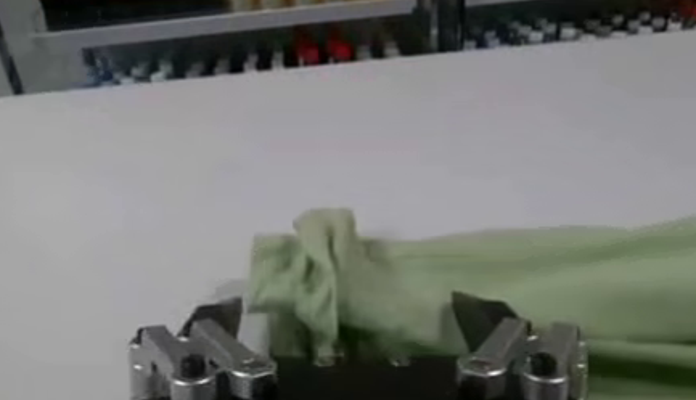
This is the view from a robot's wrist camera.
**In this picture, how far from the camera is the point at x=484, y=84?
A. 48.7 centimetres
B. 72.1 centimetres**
A

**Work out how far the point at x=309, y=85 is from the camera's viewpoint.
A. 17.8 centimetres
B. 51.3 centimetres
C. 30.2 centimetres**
B

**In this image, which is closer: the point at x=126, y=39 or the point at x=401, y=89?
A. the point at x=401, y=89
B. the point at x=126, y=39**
A

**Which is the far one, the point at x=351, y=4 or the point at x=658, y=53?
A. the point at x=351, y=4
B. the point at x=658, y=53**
A

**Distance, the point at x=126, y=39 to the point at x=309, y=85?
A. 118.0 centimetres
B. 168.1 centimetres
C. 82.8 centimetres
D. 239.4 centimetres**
C

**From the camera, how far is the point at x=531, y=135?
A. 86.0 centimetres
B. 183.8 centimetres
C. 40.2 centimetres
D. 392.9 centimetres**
C

